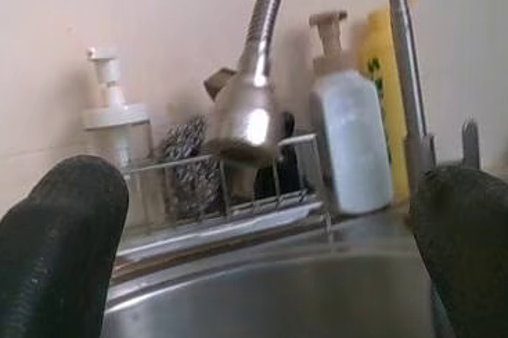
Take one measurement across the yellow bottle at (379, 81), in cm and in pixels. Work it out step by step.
Real span ≈ 18.6 cm
Edges: (370, 14), (397, 201)
Apparent span = √((397 − 370)² + (201 − 14)²) = 189 px
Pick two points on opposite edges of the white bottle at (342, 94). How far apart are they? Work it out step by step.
Real span ≈ 18.6 cm
Edges: (328, 13), (363, 212)
Apparent span = √((363 − 328)² + (212 − 13)²) = 202 px
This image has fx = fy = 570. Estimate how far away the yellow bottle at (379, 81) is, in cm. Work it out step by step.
Distance = focal length × real span ÷ apparent span = 570 × 18.6 ÷ 189 = 56.1 cm
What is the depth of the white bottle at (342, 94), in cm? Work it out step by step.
Distance = focal length × real span ÷ apparent span = 570 × 18.6 ÷ 202 = 52.5 cm
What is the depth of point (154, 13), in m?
0.526
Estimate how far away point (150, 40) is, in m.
0.524
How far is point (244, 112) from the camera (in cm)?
28.0
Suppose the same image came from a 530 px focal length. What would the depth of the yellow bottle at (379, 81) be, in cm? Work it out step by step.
Distance = focal length × real span ÷ apparent span = 530 × 18.6 ÷ 189 = 52.2 cm
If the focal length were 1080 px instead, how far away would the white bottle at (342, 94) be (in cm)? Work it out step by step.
Distance = focal length × real span ÷ apparent span = 1080 × 18.6 ÷ 202 = 99.4 cm
